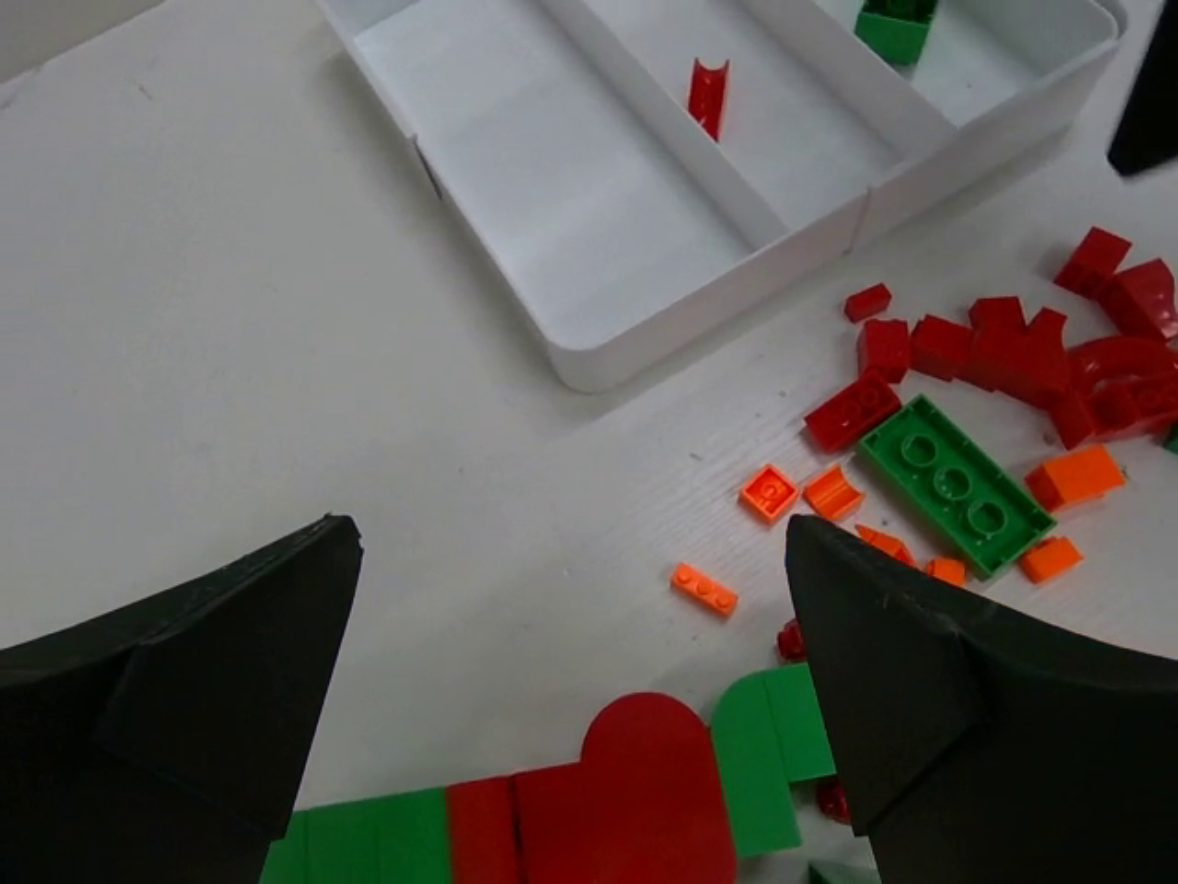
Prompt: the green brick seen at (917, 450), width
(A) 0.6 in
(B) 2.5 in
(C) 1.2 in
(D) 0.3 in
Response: (C) 1.2 in

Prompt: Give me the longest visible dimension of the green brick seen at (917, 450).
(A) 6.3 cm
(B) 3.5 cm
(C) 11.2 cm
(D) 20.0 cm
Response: (A) 6.3 cm

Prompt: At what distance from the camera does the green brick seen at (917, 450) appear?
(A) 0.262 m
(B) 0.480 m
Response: (A) 0.262 m

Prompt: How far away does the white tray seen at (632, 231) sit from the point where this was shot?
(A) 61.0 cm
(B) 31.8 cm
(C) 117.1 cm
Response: (B) 31.8 cm

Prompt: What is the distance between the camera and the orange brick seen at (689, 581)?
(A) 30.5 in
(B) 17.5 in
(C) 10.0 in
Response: (C) 10.0 in

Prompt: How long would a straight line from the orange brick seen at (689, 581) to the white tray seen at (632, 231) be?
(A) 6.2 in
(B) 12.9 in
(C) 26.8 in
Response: (A) 6.2 in

